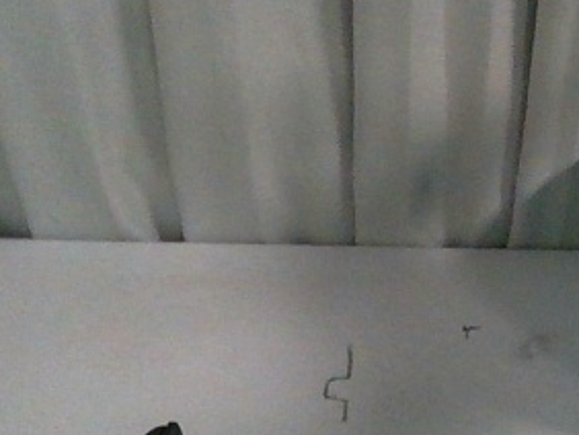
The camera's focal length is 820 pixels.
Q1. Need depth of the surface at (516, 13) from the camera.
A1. Estimated at 53.2 cm.

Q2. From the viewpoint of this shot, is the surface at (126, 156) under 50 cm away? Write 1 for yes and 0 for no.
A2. 0

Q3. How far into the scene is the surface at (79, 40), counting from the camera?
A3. Close to 58.8 cm.

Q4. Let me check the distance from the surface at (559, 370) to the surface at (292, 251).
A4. Approximately 23.9 cm.

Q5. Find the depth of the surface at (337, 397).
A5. It's roughly 50.2 cm from the lens.

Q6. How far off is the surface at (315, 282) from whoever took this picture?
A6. I'd say 61.3 cm.

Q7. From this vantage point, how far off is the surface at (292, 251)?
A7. About 65.5 cm.

